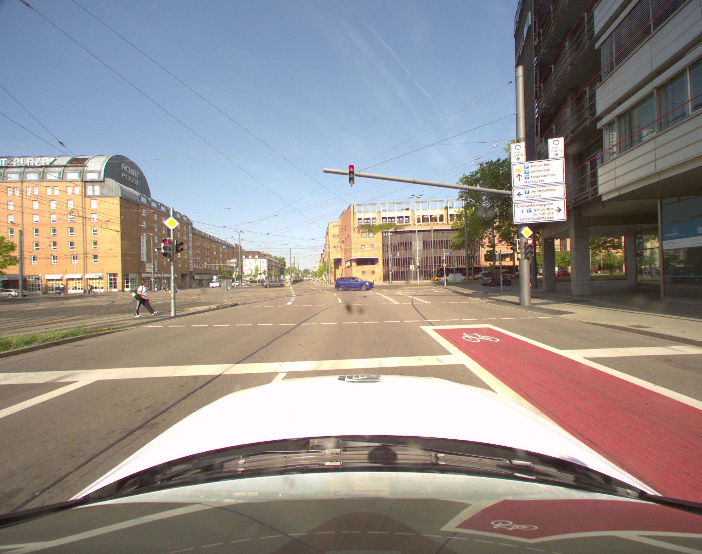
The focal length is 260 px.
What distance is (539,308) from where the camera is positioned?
11343 mm

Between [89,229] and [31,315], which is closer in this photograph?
[31,315]

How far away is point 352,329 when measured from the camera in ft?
25.2

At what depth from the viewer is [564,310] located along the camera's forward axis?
33.6 feet

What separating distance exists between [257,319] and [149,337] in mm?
3443

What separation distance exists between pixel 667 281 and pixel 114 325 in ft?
69.3

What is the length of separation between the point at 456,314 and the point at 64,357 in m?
11.0

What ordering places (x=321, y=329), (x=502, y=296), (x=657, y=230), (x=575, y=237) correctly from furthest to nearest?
(x=502, y=296)
(x=575, y=237)
(x=657, y=230)
(x=321, y=329)

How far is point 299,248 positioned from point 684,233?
107 ft

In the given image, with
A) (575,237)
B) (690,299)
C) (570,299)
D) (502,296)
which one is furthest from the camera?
(502,296)

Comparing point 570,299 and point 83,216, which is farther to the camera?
point 83,216

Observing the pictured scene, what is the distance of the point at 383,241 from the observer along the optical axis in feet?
222

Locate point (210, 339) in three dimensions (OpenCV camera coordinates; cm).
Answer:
(-368, 159, 665)

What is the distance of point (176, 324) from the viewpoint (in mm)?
8896

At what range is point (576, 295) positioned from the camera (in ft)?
48.5

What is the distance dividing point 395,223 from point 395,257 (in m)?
9.05

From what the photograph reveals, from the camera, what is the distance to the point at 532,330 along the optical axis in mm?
7058

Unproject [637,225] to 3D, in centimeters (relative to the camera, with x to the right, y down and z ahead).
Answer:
(1598, -282, 1489)

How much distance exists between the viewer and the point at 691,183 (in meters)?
8.95

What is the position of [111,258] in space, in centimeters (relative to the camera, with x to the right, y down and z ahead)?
(-4971, -348, 5335)

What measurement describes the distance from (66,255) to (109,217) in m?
11.4

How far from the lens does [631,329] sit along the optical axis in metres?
6.82

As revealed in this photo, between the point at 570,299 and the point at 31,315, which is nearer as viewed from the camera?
the point at 570,299
